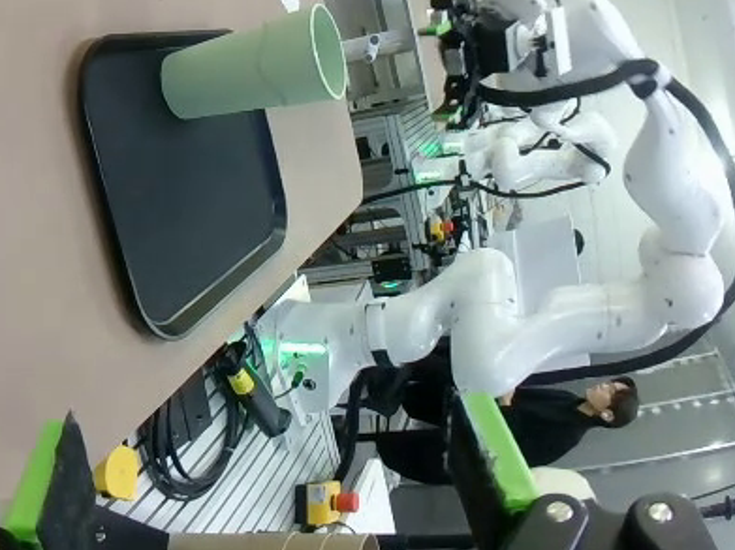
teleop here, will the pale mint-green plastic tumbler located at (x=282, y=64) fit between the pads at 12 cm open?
Yes.

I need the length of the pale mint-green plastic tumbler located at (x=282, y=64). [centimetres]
17

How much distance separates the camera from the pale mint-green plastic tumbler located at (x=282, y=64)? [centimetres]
56

